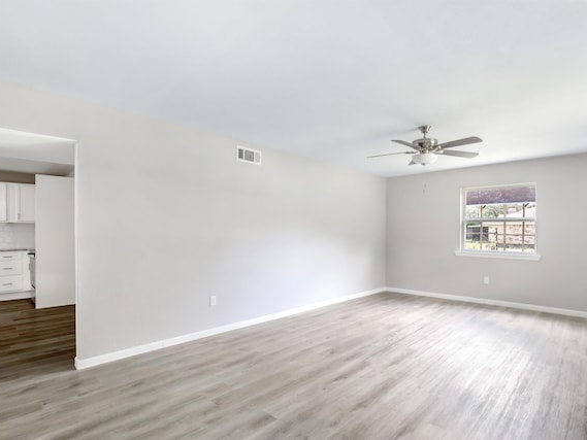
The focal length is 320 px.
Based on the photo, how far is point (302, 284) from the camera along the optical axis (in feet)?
17.1

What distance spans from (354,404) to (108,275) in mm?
2548

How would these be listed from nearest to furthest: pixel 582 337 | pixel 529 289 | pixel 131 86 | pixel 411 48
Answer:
pixel 411 48, pixel 131 86, pixel 582 337, pixel 529 289

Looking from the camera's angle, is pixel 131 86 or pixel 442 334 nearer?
pixel 131 86

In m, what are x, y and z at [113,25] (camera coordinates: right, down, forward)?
(-1.06, -1.16, 1.93)

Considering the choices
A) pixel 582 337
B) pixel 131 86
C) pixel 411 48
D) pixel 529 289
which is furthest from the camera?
pixel 529 289

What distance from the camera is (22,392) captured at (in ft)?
8.47

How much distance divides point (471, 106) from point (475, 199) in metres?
3.43

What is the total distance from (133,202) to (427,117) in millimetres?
3185

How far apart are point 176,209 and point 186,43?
1993 mm

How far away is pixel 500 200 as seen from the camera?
5.66m

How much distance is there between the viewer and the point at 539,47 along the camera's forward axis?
81.6 inches

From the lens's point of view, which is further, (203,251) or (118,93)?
(203,251)

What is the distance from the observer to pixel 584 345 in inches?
142

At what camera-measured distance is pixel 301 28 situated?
193 centimetres

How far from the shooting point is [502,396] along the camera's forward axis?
8.27 ft

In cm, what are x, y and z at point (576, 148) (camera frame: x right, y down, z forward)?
(404, -102, 456)

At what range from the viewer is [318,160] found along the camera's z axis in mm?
5487

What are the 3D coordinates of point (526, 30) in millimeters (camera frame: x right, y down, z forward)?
(1382, -1125, 1895)

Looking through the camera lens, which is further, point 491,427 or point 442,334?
point 442,334

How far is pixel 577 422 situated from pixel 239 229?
3.64m

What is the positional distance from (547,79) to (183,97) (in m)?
3.04

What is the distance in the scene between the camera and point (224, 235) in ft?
13.6
